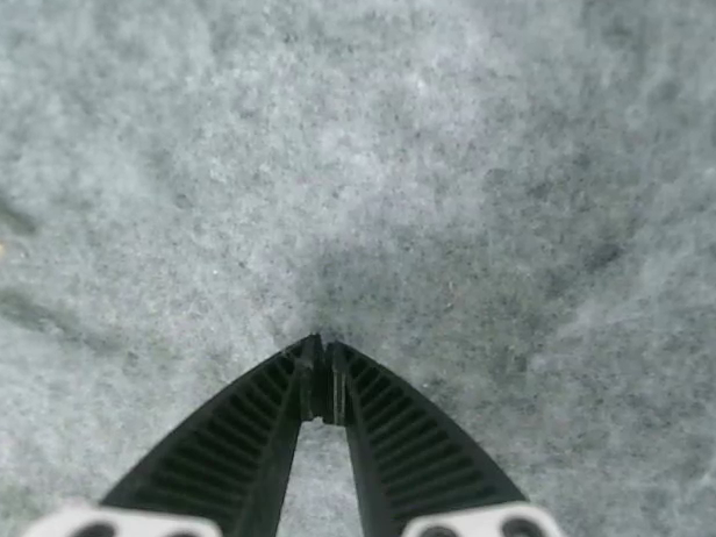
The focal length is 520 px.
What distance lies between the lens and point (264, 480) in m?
0.084

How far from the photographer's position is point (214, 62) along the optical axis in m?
0.121

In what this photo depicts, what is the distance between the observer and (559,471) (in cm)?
12.8

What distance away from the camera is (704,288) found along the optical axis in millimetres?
123

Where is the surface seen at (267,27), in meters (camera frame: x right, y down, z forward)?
(-0.020, -0.055, 0.120)

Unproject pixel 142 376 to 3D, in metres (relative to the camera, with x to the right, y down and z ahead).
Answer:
(-0.052, 0.026, 0.129)

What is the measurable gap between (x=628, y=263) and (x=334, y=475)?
3.43 inches

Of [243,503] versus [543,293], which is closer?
[243,503]

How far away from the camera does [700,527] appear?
0.423 feet

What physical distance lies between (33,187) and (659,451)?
0.534 ft

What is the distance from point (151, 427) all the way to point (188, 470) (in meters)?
0.052

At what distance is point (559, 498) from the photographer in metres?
0.129

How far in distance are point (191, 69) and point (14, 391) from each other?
0.089 metres

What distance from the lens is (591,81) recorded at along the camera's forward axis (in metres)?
0.119

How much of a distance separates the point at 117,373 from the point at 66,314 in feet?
0.061

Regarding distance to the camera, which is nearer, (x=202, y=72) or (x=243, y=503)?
(x=243, y=503)

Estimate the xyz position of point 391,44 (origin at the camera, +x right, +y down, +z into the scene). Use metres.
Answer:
(0.008, -0.051, 0.119)

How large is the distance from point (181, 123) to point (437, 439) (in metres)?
0.089

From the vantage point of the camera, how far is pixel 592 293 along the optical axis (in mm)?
124

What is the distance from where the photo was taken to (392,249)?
124 millimetres

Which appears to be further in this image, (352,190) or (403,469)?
(352,190)
